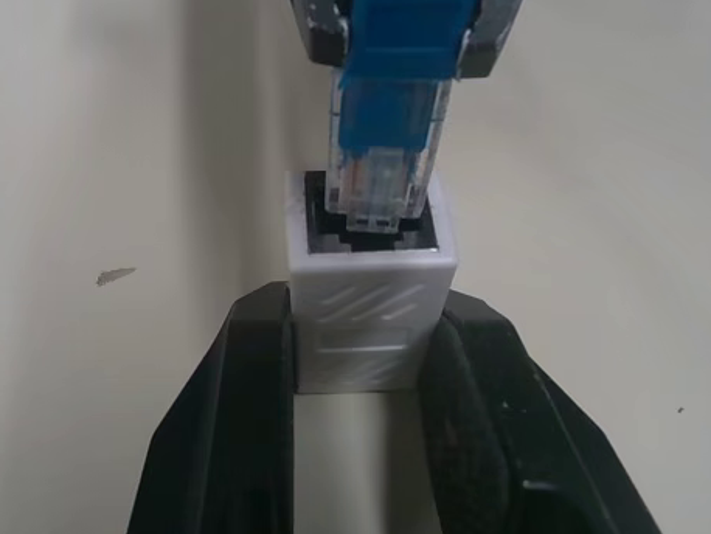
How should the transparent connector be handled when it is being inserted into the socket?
It should be aligned squarely with the opening and pushed in gently, without forcing or twisting it.
From this vantage point, how far off is point (413,247)? (Unit: cm) Tell me briefly.
7.7 cm, roughly.
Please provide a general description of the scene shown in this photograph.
Two black gripper fingers hold a white, box-shaped part with a socket in its upper end, above a pale surface bearing a few dark marks. A transparent connector attached to a blue part is positioned at the socket opening, with a second dark gripping tool visible at the top of the view.
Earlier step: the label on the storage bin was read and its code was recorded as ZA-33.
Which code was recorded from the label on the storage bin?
The code recorded from the storage bin label was ZA-33.
From where this photo was taken, how far away is the coupler seen at (373,295)? (Unit: cm) Tell me briefly.
I'd say 7.9 cm.
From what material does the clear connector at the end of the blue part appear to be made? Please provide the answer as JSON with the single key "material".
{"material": "plastic"}
